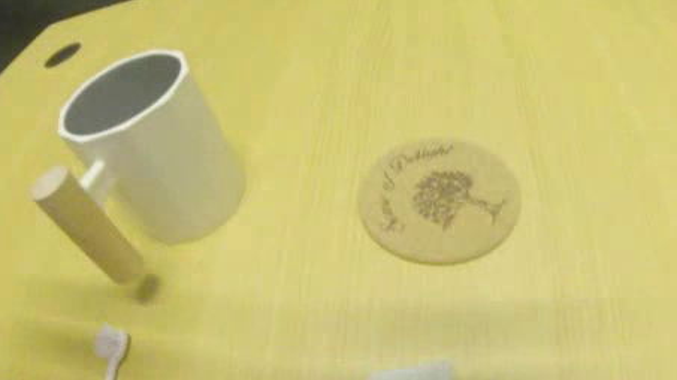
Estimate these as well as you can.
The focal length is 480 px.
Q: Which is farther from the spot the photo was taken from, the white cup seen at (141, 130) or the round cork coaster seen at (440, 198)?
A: the round cork coaster
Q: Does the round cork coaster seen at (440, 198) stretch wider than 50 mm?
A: yes
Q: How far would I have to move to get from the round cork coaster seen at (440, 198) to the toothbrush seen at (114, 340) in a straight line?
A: ~195 mm
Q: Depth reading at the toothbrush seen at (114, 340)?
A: ~223 mm
